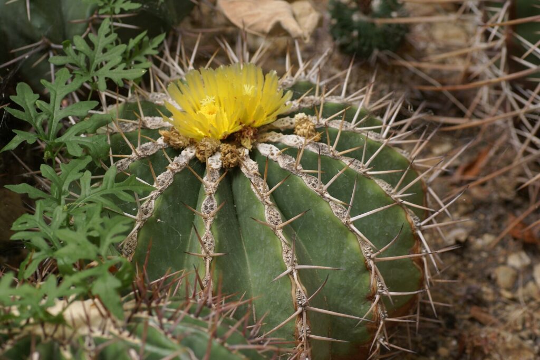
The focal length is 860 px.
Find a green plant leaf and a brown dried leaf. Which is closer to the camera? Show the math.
Green plant leaf: at (97, 58), depth ≈ 38.9 cm
Brown dried leaf: at (474, 164), depth ≈ 53.5 cm
Compare the depths: 38.9 < 53.5
Answer: green plant leaf
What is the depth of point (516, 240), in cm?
50.3
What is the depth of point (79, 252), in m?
0.311
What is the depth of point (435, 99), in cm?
56.4
